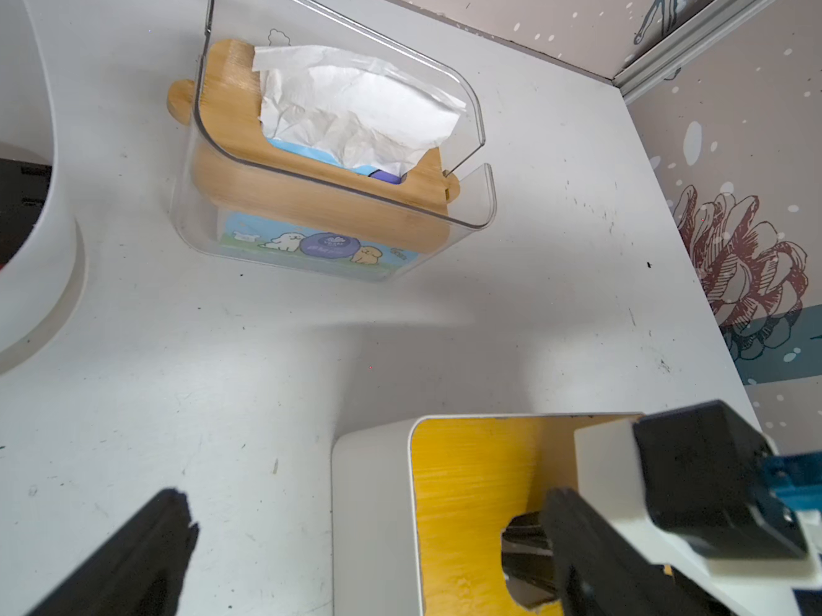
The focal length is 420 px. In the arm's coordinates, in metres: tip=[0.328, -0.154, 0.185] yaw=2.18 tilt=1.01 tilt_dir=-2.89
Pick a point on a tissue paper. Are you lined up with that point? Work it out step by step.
Tissue paper: pixel (342, 103)
Going straight down, the gripper lands at: (215, 492)
Gap right in the picture ≈ 0.019 m
Gap up in the picture ≈ 0.185 m
Picture right, in the arm's axes = (cos(yaw), sin(yaw)) = (cos(2.18), sin(2.18)) = (-0.572, 0.820)
Picture up, in the arm's axes = (-sin(yaw), cos(yaw)) = (-0.820, -0.572)
Move = gap right × picture right + gap up × picture up = 0.019 × (-0.572, 0.820) + 0.185 × (-0.820, -0.572) = (-0.163, -0.090) m
Target = tip + move = (0.328, -0.154) + (-0.163, -0.090) = (0.165, -0.244) m
Length of the move = √((-0.163)² + (-0.090)²) = 0.186 m
Lined up (within 0.02 m)? 0.186 ≥ 0.02, so no
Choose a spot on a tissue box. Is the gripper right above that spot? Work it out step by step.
Tissue box: pixel (255, 191)
Going straight down, the gripper lands at: (215, 492)
Gap right in the picture ≈ -0.016 m (as if seen from straight overhead; perspective puts the point's pixel right of the landing spot)
Gap up in the picture ≈ 0.131 m
Picture right, in the arm's axes = (cos(yaw), sin(yaw)) = (cos(2.18), sin(2.18)) = (-0.572, 0.820)
Picture up, in the arm's axes = (-sin(yaw), cos(yaw)) = (-0.820, -0.572)
Move = gap right × picture right + gap up × picture up = -0.016 × (-0.572, 0.820) + 0.131 × (-0.820, -0.572) = (-0.098, -0.088) m
Target = tip + move = (0.328, -0.154) + (-0.098, -0.088) = (0.230, -0.242) m
Length of the move = √((-0.098)² + (-0.088)²) = 0.132 m
Lined up (within 0.02 m)? 0.132 ≥ 0.02, so no
